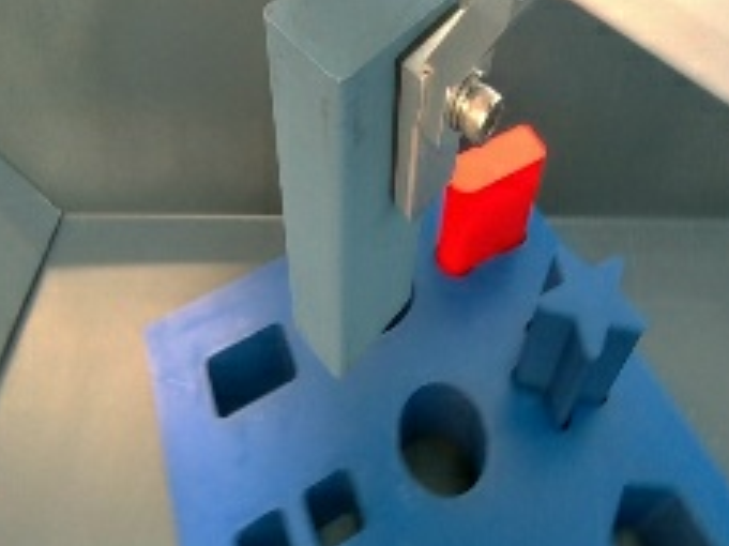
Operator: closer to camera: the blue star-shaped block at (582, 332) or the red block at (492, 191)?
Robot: In this photo, of the blue star-shaped block at (582, 332) and the red block at (492, 191), the one closer to the camera is the blue star-shaped block.
